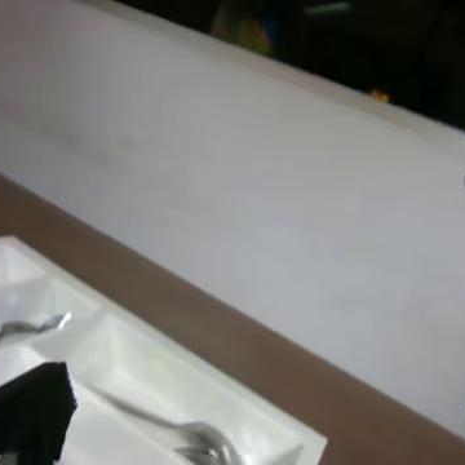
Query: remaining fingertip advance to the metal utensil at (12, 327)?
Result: The metal utensil at (12, 327) is 27.0 cm ahead.
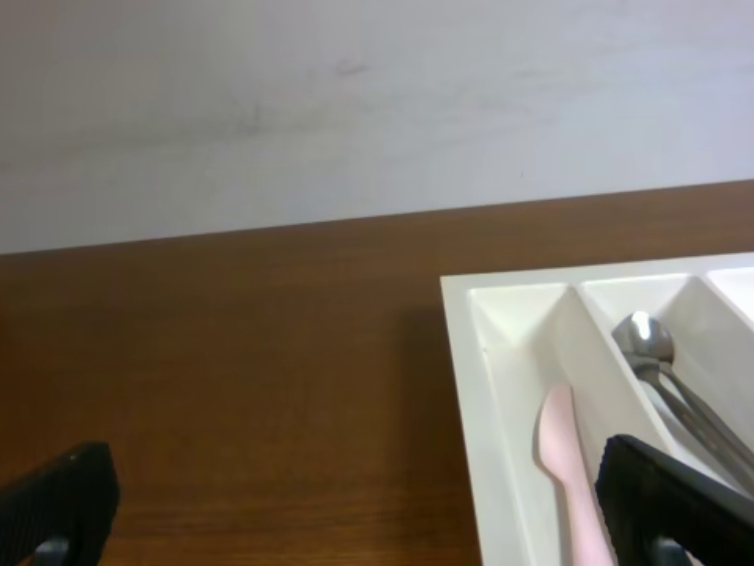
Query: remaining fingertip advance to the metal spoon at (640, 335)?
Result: The metal spoon at (640, 335) is 23.0 cm ahead.
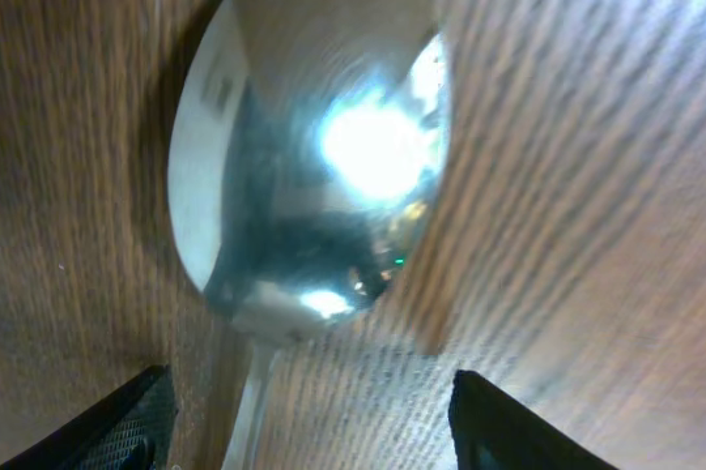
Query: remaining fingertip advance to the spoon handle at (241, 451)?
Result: The spoon handle at (241, 451) is 0.8 cm ahead.
